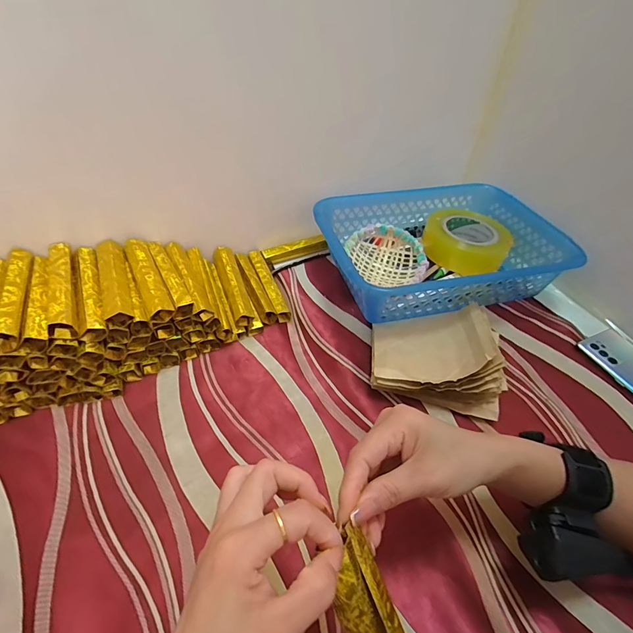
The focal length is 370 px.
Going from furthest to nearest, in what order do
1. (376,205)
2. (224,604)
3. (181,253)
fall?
(376,205), (181,253), (224,604)

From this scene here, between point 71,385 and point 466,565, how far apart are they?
42.6cm

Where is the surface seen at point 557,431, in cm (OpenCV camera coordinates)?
(26.1, 12.4, 40.0)

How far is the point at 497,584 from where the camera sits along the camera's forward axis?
11.76 inches

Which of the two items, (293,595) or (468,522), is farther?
(468,522)

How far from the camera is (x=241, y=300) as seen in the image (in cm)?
48.2

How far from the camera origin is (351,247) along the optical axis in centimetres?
55.6

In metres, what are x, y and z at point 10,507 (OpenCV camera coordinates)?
(-0.285, 0.178, 0.343)

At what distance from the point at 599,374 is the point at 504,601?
0.296m

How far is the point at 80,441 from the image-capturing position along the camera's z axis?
386 millimetres

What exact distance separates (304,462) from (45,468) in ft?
0.844

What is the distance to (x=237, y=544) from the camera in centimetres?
18.3

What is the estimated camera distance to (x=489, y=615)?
28.8 cm

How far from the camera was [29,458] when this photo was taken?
0.373 m

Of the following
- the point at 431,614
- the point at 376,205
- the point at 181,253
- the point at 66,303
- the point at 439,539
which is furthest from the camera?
the point at 376,205

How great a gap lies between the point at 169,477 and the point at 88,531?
0.076 metres

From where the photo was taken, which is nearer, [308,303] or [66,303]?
[66,303]

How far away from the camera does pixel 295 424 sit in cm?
40.6

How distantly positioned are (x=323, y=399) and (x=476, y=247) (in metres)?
0.324

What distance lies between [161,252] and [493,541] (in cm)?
47.3

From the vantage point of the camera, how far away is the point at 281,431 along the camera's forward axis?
0.399m

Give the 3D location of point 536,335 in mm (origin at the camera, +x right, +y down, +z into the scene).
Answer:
(297, 26, 497)

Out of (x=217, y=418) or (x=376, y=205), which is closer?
(x=217, y=418)
